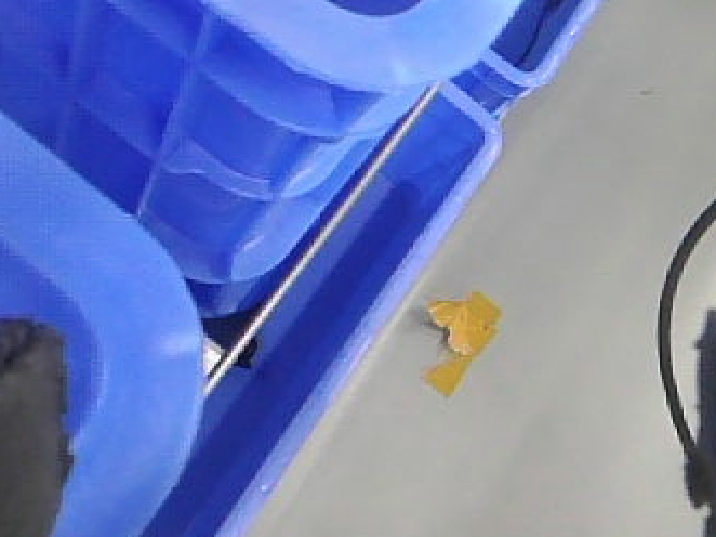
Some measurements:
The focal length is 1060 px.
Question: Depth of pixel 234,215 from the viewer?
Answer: 268 mm

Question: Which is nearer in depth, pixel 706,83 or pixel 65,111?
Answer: pixel 65,111

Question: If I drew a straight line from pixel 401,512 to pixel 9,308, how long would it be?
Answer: 925 mm

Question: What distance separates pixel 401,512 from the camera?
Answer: 1072 mm

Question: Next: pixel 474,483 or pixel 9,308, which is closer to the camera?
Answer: pixel 9,308

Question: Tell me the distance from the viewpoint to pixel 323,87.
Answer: 206 mm

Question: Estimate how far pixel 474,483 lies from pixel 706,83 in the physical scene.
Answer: 602 mm

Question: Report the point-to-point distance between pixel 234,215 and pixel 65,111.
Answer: 49 mm

